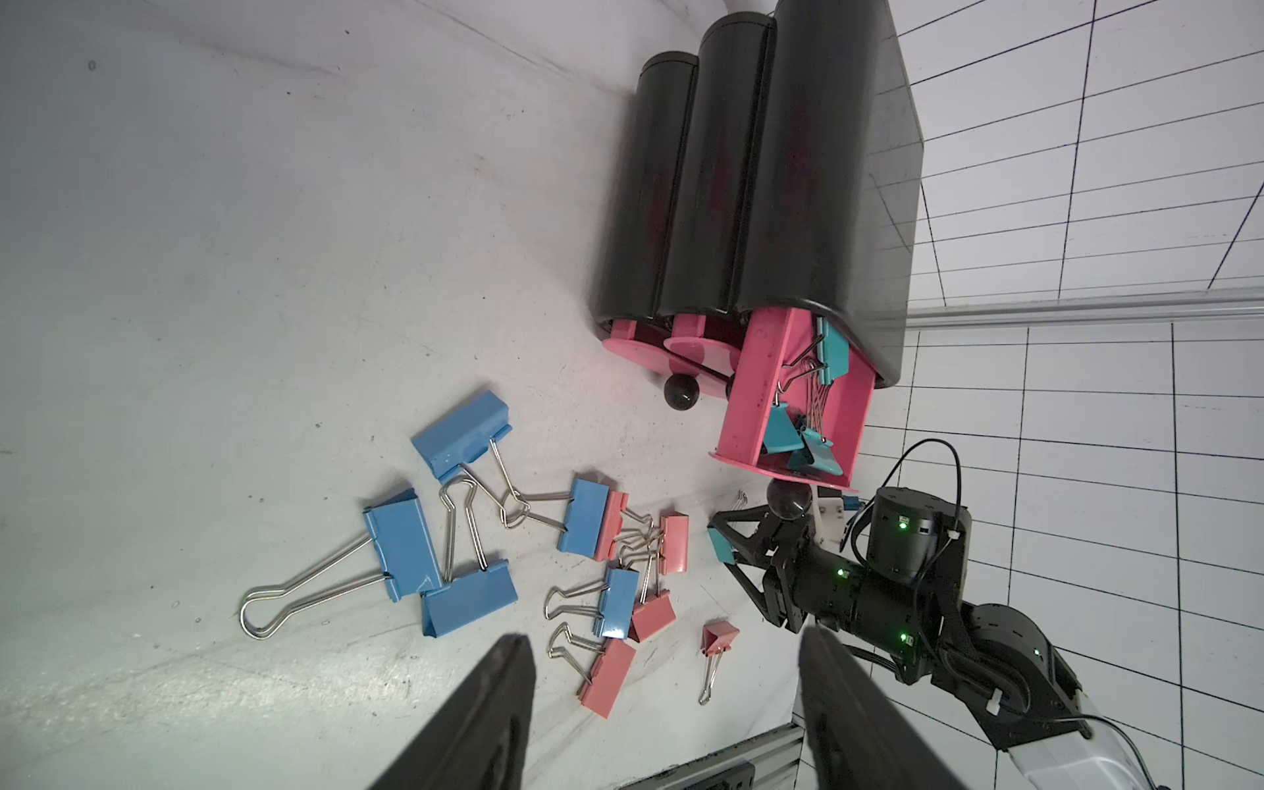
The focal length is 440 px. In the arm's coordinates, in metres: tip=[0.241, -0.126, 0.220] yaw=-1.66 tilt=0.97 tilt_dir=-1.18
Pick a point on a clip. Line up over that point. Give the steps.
Clip: pixel (397, 536)
Where the gripper would land: (325, 486)
Gap right in the picture ≈ 0.027 m
Gap up in the picture ≈ -0.030 m
Picture right, in the arm's axes = (cos(yaw), sin(yaw)) = (cos(-1.66), sin(-1.66)) = (-0.089, -0.996)
Picture up, in the arm's axes = (-sin(yaw), cos(yaw)) = (0.996, -0.089)
Move = gap right × picture right + gap up × picture up = 0.027 × (-0.089, -0.996) + (-0.030) × (0.996, -0.089) = (-0.032, -0.024) m
Target = tip + move = (0.241, -0.126) + (-0.032, -0.024) = (0.209, -0.150) m
Length of the move = √((-0.032)² + (-0.024)²) = 0.040 m
Lined up already (within 0.02 m)? 0.040 ≥ 0.02, so no
